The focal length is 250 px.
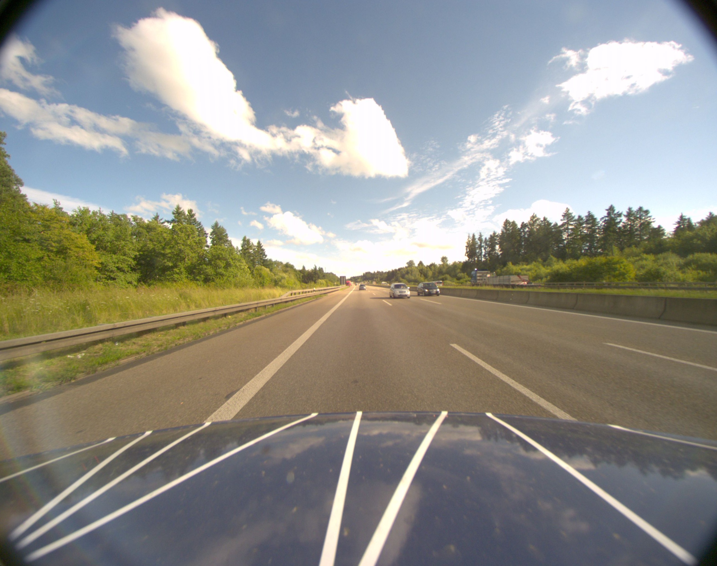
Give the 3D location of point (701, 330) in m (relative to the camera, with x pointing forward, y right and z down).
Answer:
(7.43, 10.08, 1.32)

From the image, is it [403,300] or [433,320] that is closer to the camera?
[433,320]

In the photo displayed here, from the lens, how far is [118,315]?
10.0 metres

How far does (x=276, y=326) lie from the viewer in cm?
1041

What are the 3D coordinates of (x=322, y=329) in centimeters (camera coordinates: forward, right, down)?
(961, -144, 164)

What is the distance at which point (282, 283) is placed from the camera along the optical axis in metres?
63.7

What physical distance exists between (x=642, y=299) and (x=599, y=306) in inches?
66.6

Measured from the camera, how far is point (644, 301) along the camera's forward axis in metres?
9.48

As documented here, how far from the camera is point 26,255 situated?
25836 millimetres

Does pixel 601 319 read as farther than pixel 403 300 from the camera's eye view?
No

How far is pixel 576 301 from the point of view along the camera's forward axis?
12409mm

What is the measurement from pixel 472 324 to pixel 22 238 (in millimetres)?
47542

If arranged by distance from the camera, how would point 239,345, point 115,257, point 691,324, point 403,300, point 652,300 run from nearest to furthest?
point 239,345, point 691,324, point 652,300, point 403,300, point 115,257

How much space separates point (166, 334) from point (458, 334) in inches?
363

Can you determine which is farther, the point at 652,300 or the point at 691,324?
the point at 652,300

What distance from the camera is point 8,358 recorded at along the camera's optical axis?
4.04m

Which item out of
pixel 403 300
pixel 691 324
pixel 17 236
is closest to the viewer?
pixel 691 324

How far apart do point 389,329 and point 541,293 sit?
1130 centimetres

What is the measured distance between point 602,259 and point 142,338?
51671 millimetres

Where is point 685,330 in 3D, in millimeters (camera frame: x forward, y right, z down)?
(7593, 9806, 1346)

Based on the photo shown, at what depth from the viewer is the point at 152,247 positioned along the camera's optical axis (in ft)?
190

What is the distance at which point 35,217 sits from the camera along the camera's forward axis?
30.7 metres

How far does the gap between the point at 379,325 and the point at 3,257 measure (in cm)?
3750
